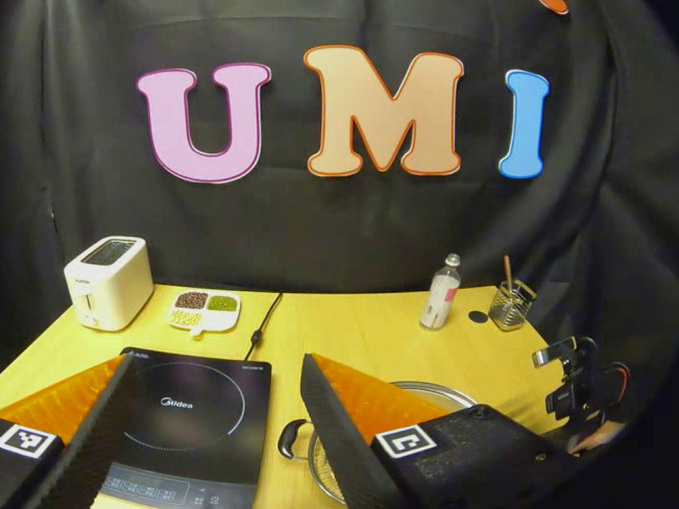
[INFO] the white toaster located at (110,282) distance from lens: 51 centimeters
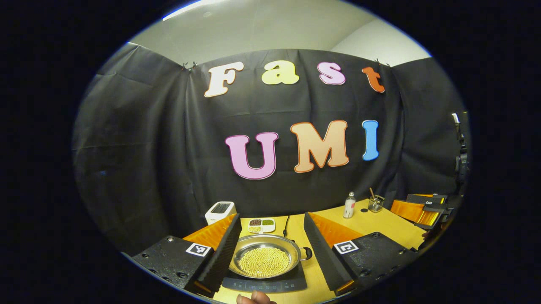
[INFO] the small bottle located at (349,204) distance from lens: 61 centimeters
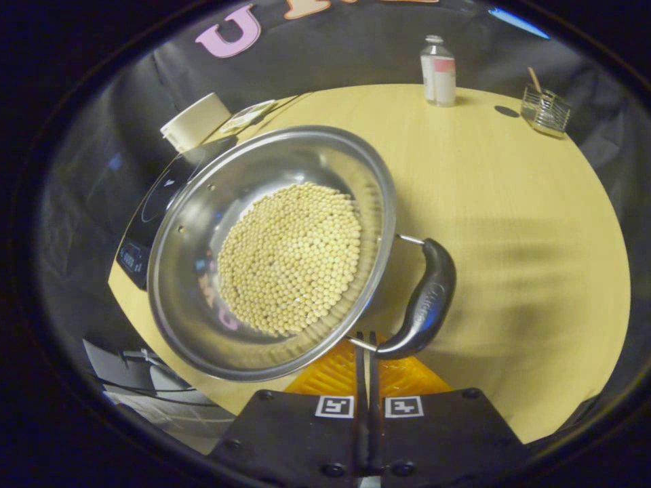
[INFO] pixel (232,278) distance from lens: 23 centimeters
